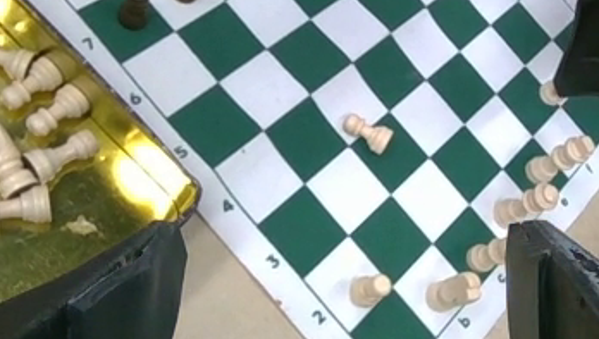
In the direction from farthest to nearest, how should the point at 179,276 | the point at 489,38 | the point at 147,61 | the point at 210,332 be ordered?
1. the point at 489,38
2. the point at 147,61
3. the point at 210,332
4. the point at 179,276

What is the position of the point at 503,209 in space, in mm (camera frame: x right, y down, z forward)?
(123, 24, 437)

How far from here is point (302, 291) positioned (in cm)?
39.1

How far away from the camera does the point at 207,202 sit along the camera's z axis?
0.390 metres

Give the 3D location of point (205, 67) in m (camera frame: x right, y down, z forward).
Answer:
(-0.050, -0.056, 0.413)

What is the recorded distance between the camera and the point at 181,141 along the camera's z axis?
0.395 m

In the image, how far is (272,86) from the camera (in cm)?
42.2

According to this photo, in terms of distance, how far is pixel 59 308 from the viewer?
0.100 metres

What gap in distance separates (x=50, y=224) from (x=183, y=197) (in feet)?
0.210

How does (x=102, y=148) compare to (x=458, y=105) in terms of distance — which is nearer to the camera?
(x=102, y=148)

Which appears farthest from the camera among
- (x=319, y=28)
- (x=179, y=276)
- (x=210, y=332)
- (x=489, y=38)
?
(x=489, y=38)

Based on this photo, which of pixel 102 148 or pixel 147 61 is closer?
pixel 102 148

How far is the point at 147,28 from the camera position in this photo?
1.344 feet

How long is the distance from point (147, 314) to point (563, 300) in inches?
2.69

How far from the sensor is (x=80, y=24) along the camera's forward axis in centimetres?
39.8

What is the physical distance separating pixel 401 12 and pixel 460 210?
13.3cm

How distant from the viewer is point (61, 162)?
1.180 ft

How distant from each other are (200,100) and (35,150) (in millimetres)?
89

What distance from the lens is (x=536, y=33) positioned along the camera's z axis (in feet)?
1.652

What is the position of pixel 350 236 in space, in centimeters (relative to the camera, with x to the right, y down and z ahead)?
(2.9, 3.6, 40.9)

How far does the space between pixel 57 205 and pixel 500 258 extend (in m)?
0.231

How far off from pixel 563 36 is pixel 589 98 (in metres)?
0.049

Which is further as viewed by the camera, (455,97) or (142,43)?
(455,97)
